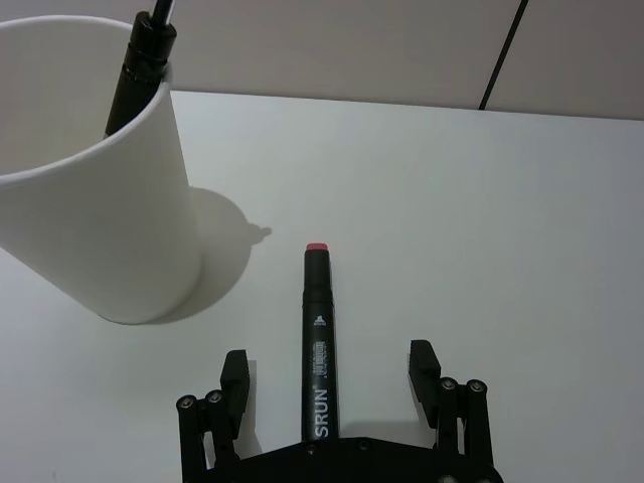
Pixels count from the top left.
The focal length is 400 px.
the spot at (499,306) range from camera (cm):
21.3
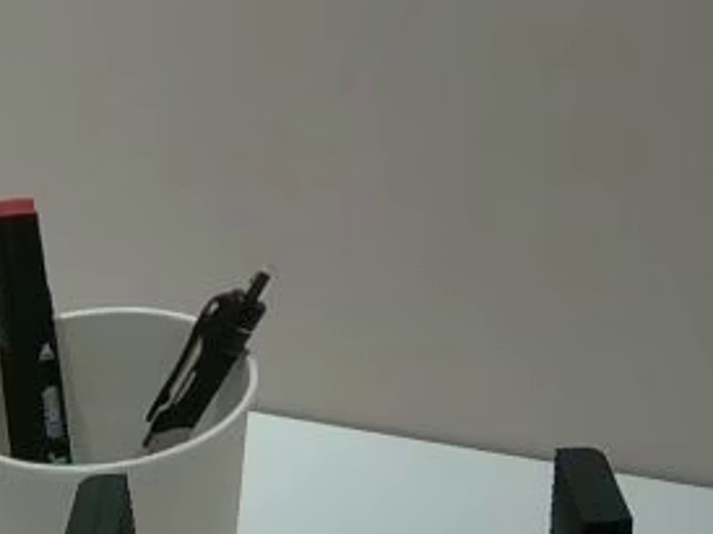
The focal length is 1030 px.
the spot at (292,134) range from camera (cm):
41.5
